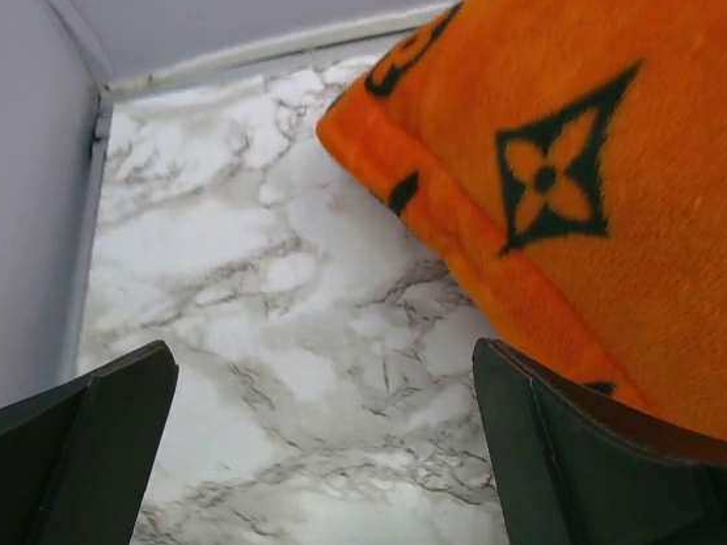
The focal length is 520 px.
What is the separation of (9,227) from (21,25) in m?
0.159

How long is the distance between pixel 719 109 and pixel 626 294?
0.060 m

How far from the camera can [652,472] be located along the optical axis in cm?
6.4

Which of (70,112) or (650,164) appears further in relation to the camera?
(70,112)

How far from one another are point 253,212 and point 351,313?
0.110 meters

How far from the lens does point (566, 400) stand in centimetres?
9.5

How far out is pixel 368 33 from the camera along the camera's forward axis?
17.30 inches

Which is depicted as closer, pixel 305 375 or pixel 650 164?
pixel 650 164

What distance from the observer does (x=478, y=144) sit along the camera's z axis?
21.7 centimetres

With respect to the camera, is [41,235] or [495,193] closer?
[495,193]

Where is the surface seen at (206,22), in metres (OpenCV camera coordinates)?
(-0.134, -0.212, 0.436)

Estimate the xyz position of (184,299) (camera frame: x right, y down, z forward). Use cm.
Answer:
(-12.6, 1.9, 35.5)

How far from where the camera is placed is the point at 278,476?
11.74 inches

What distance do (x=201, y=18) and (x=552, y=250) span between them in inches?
14.87

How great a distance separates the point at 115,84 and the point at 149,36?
5.9cm

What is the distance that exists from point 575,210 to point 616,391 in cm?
6.6

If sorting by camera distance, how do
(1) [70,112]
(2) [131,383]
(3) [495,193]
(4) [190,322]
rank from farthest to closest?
1. (1) [70,112]
2. (4) [190,322]
3. (3) [495,193]
4. (2) [131,383]

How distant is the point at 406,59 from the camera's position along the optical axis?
10.10 inches

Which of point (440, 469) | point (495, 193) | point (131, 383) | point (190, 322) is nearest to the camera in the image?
point (131, 383)

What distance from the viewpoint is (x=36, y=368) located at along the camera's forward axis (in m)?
0.352

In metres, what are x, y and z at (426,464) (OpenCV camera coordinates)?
(0.036, 0.109, 0.290)

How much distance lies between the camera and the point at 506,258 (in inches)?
8.53

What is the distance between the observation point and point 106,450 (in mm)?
104
